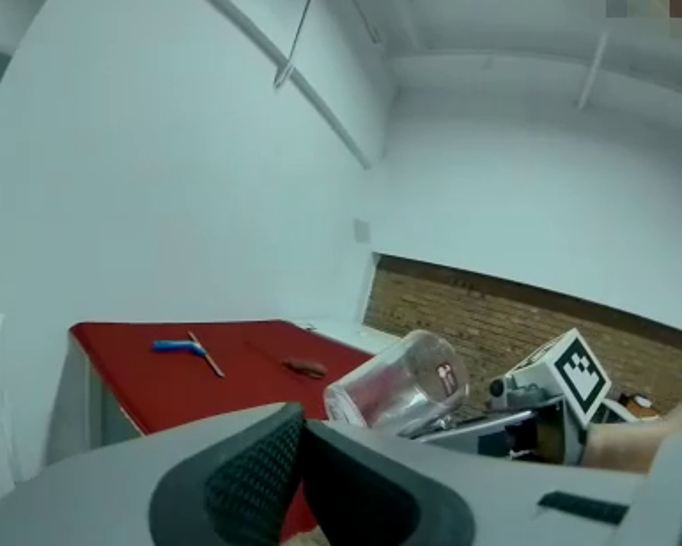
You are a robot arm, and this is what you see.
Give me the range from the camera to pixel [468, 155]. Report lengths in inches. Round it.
88 inches
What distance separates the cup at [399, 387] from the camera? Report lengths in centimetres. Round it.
19 centimetres
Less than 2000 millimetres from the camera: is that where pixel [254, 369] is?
yes
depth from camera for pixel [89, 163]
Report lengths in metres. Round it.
0.59 metres
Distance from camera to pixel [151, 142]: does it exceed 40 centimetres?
yes
